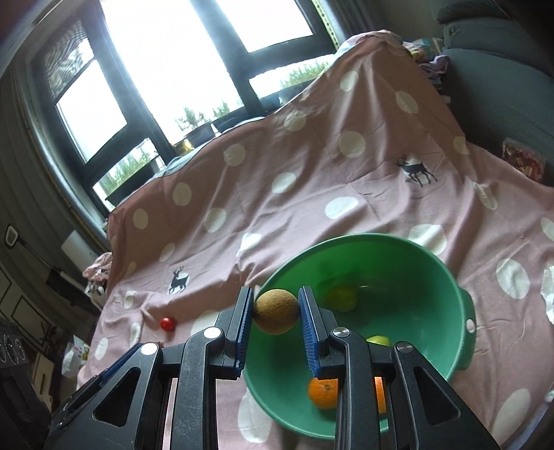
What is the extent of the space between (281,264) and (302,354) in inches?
5.34

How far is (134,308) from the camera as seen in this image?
1.421ft

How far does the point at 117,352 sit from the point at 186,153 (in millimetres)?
1180

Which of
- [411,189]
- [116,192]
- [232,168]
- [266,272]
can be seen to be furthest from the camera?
[116,192]

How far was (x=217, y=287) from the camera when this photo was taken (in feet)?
1.114

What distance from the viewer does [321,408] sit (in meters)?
0.148

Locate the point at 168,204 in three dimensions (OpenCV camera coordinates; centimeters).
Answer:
(-33.0, -10.3, 59.1)

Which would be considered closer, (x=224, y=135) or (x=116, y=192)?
(x=224, y=135)

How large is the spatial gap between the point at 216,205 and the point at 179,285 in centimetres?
22.9

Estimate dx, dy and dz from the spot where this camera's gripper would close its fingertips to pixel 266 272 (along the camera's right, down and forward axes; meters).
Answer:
(-0.016, 0.013, 0.177)

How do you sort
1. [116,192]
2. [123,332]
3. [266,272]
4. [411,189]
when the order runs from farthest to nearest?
[116,192] → [123,332] → [411,189] → [266,272]

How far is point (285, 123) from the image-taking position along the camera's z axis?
1.743ft

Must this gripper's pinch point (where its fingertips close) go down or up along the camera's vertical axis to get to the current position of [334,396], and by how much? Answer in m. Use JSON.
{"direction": "down", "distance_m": 0.103}

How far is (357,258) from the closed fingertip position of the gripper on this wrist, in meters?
0.143

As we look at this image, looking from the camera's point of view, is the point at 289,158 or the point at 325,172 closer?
the point at 325,172

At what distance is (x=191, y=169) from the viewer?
1.890 ft

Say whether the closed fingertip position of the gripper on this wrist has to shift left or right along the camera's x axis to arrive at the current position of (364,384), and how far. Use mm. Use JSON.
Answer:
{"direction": "right", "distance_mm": 26}

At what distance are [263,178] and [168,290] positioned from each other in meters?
0.359

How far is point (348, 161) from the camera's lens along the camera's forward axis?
1.500ft

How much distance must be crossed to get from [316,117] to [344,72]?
16.5 cm

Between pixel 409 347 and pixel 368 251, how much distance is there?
0.561 ft

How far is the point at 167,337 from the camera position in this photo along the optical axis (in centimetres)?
33.0

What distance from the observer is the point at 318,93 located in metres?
0.491

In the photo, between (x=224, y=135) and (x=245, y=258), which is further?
(x=224, y=135)

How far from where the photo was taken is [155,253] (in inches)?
23.51

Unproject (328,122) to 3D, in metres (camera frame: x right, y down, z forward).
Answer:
(0.135, -0.300, 0.485)

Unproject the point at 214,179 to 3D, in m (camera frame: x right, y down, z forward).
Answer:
(-0.172, -0.163, 0.566)
